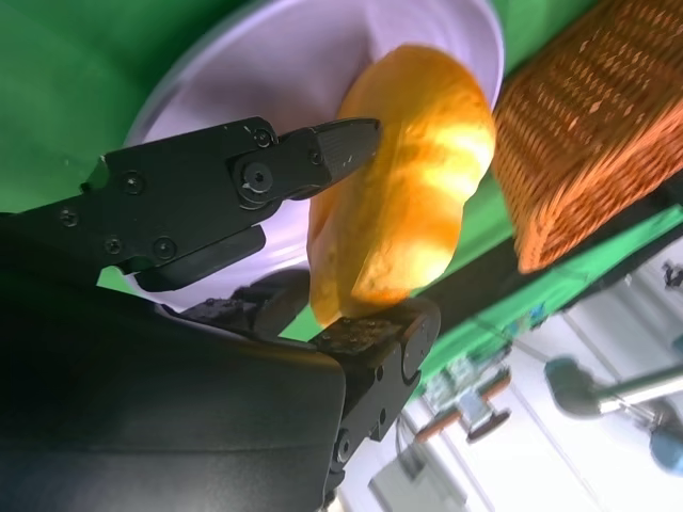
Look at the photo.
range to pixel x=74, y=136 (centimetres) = 13.0
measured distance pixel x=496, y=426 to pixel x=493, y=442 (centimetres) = 90.8
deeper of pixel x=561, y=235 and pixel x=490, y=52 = pixel x=561, y=235
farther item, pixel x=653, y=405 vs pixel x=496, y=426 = pixel x=653, y=405
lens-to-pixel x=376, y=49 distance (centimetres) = 17.1
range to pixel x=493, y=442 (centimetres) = 179.9
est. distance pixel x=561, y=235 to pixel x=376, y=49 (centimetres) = 26.2
